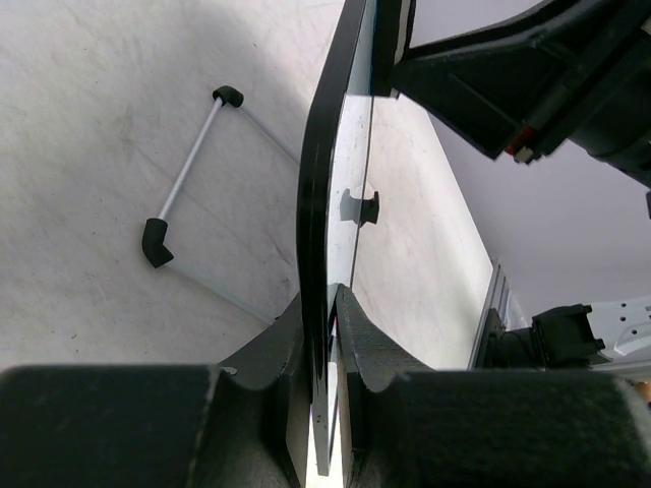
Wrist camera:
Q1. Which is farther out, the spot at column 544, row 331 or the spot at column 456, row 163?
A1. the spot at column 456, row 163

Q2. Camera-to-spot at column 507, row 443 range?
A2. 3.0 centimetres

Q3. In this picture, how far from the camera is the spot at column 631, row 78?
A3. 19.6 centimetres

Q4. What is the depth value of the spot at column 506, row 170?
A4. 80.3 centimetres

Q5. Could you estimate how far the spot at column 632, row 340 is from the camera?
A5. 47.3 centimetres

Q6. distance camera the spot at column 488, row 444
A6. 3.0 centimetres

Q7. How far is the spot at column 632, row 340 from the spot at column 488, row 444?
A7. 57.2 centimetres

